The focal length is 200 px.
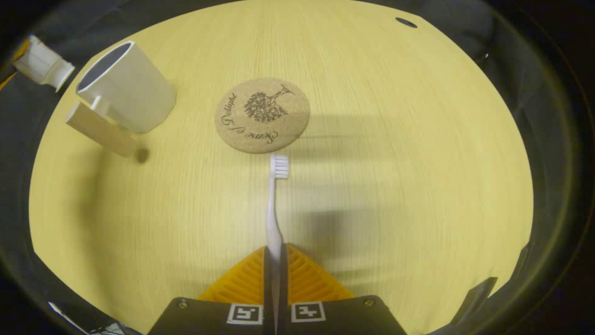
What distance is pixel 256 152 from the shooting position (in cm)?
16.7

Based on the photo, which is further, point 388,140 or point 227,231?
point 388,140

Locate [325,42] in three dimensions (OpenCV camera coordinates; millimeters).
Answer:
(45, -198, 226)

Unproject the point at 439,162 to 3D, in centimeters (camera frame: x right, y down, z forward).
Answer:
(14.8, -0.7, 16.7)

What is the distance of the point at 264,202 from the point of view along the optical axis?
155 millimetres

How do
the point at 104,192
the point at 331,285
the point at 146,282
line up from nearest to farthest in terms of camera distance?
the point at 331,285 → the point at 146,282 → the point at 104,192

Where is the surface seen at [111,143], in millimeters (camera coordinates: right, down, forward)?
(-156, -25, 111)

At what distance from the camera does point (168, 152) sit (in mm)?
170

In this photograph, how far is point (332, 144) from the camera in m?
0.172

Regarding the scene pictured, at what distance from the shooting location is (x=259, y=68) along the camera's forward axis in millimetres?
206

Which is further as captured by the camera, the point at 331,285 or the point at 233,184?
the point at 233,184

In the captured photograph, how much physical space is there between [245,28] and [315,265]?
0.372 m

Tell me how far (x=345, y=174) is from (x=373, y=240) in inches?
2.66

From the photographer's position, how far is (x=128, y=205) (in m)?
0.150

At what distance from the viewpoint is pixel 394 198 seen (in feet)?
0.513

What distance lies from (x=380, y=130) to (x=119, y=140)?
242 millimetres

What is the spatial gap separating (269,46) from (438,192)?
0.282m

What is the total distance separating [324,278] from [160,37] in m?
0.536

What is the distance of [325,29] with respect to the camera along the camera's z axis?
0.241 meters

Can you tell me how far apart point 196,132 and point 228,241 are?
0.122 m

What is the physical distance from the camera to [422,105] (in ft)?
0.624

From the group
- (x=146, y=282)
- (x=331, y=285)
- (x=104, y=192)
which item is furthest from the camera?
(x=104, y=192)

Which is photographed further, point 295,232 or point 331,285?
point 295,232
